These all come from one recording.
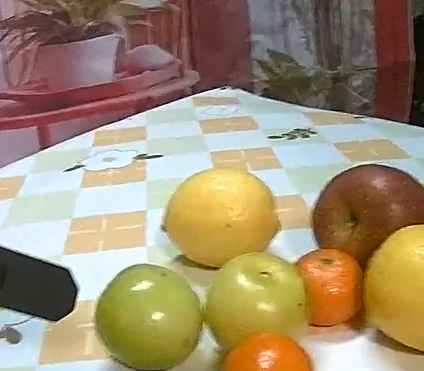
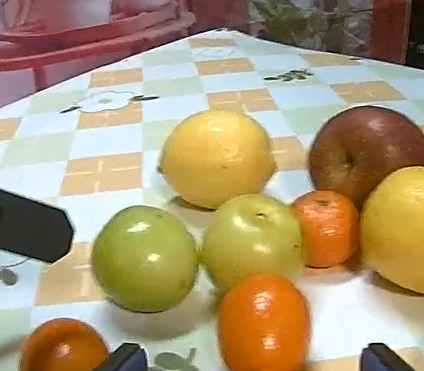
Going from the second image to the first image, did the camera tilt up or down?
Up
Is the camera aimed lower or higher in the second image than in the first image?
Lower
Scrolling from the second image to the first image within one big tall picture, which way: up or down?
Up
